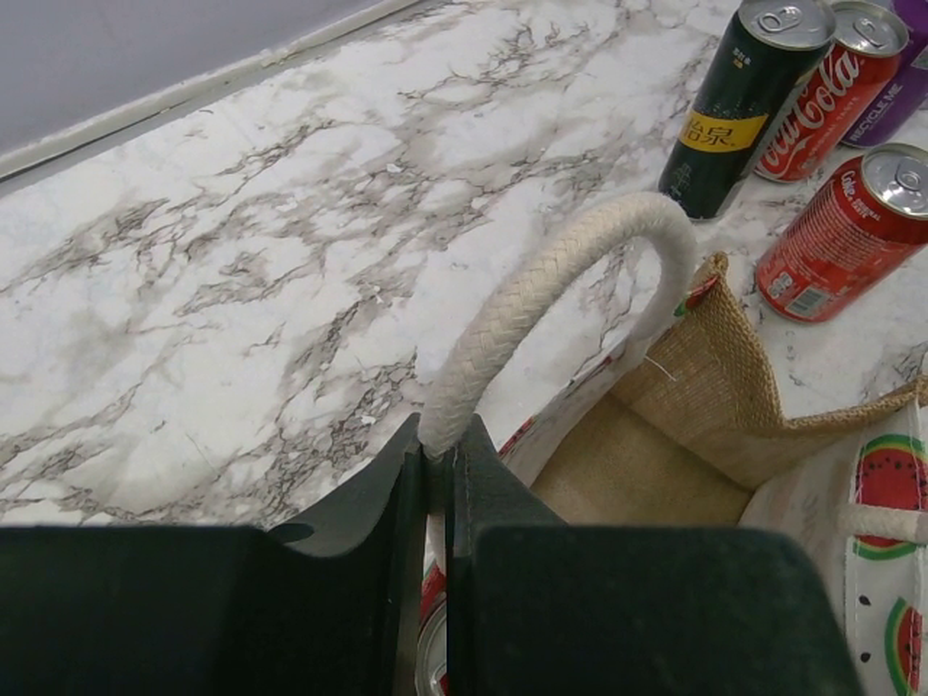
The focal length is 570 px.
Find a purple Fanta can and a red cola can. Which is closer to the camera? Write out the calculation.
Purple Fanta can: pixel (904, 94), depth ≈ 42.5 cm
Red cola can: pixel (862, 225), depth ≈ 31.3 cm
Compare the depths: 31.3 < 42.5
Closer to the camera: red cola can
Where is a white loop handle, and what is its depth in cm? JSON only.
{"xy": [648, 216], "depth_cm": 10.2}
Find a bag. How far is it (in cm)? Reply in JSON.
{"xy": [669, 435], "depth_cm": 34.2}
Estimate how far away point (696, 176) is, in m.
0.397
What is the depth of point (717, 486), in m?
0.344
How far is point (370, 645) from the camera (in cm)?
5.9
